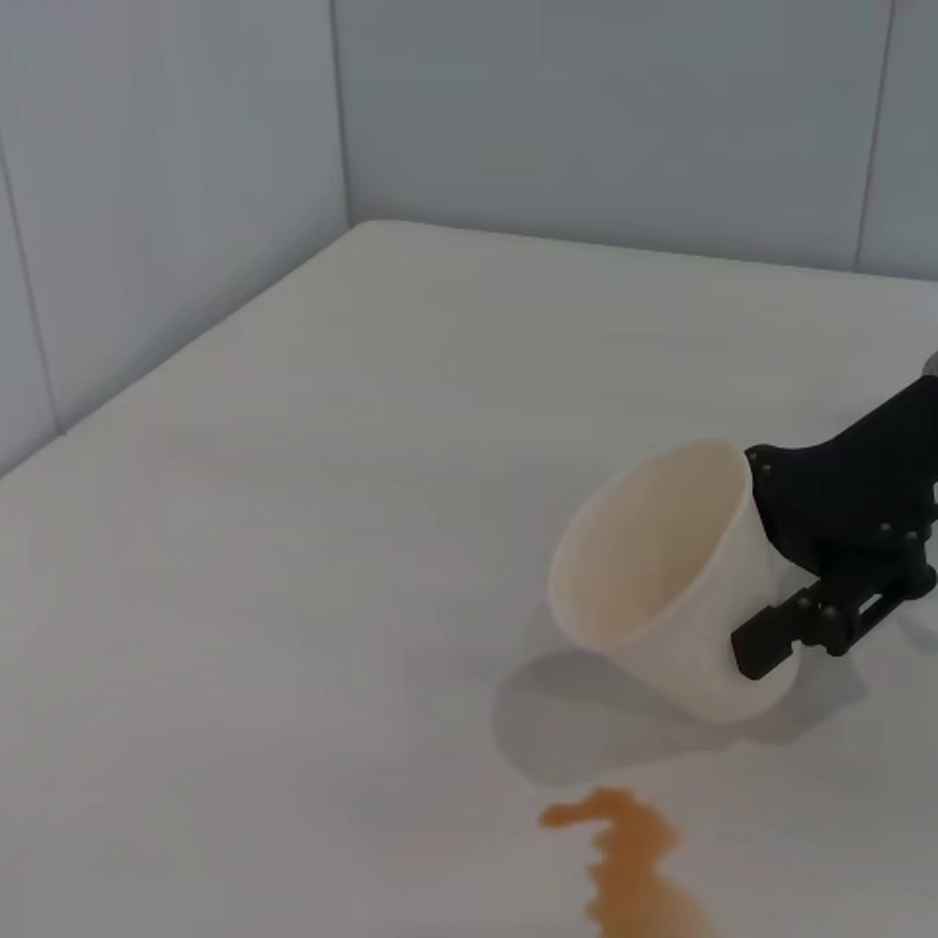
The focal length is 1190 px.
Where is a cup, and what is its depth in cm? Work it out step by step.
Pixel: (665, 561)
Opposite edges: (631, 470), (701, 721)
Size in pixels = √((701 - 631)² + (721 - 470)²) = 261 px
Actual size ≈ 9.2 cm
Distance from the camera = focal length · actual size / size in pixels = 1190 · 9.2 / 261 = 41.9 cm
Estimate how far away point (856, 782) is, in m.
0.41
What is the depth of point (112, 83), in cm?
60.1
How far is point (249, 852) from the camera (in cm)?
36.6
